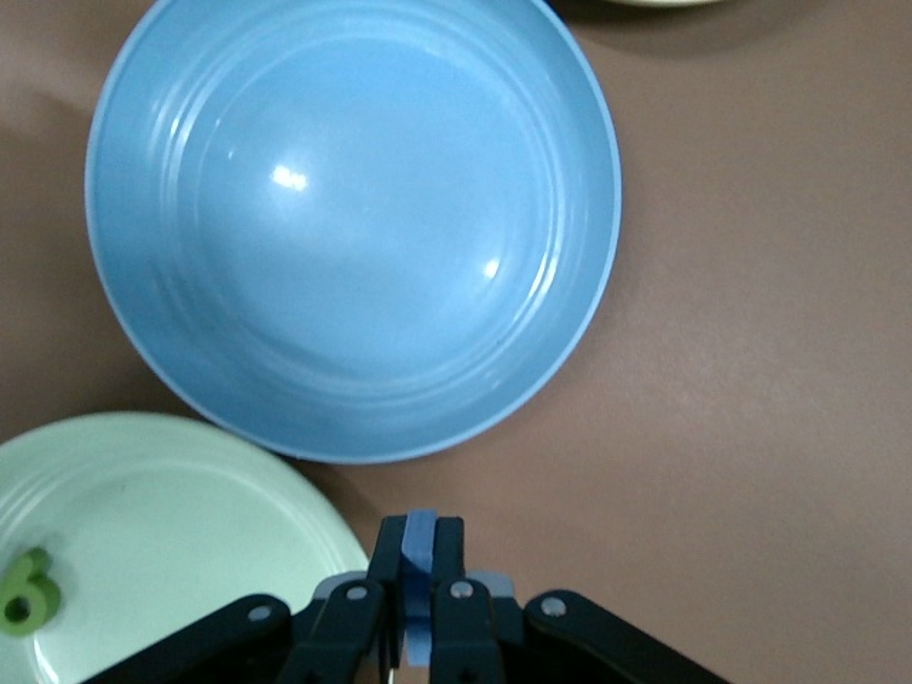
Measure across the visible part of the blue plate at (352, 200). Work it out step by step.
Physical size ≈ 19.5 cm
Edges: (90, 231), (617, 231)
Size in pixels = 617 − 90 = 527 px
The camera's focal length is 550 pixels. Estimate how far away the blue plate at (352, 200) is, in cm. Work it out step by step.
Depth = focal length × physical size ÷ size in pixels = 550 × 19.5 ÷ 527 = 20.4 cm
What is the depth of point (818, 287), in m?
0.235
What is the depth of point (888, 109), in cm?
23.0
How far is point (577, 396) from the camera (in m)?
0.237
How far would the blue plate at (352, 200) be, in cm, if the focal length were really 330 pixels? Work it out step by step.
Depth = focal length × physical size ÷ size in pixels = 330 × 19.5 ÷ 527 = 12.2 cm
